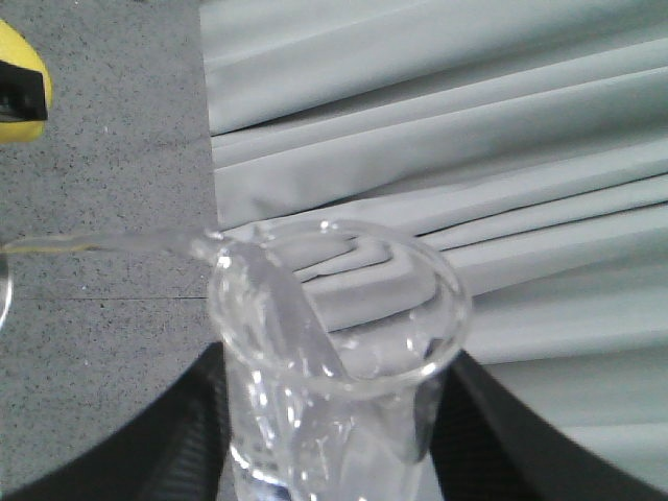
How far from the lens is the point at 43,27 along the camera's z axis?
1.342 feet

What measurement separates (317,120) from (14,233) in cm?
37.9

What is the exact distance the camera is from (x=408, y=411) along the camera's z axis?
0.319 feet

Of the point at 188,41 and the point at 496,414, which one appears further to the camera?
the point at 188,41

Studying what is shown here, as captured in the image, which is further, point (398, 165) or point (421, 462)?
point (398, 165)

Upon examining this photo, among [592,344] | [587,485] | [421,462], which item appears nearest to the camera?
[587,485]

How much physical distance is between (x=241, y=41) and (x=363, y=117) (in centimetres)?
21.1

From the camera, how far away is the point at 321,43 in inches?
24.62

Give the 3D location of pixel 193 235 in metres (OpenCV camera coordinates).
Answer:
(-0.160, -0.004, 0.567)

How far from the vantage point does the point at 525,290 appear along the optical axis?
0.560m

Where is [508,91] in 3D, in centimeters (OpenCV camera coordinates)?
(18.8, -16.3, 56.8)

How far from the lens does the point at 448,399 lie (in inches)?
3.92

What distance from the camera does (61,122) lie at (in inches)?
16.22

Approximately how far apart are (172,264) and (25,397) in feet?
0.687

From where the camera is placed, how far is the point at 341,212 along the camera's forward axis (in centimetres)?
61.2

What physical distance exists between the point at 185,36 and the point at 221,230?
24.3 cm

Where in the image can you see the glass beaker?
(334, 344)

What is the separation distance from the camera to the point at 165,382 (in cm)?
49.1
